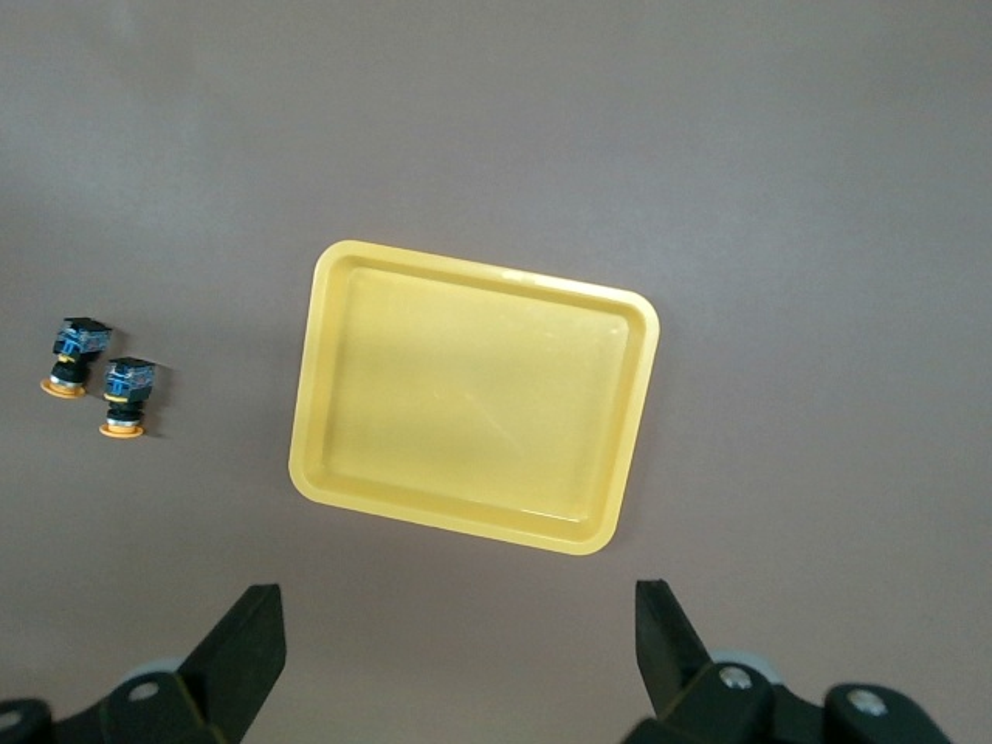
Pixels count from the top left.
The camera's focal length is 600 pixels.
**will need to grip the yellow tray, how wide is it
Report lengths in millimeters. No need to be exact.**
331mm

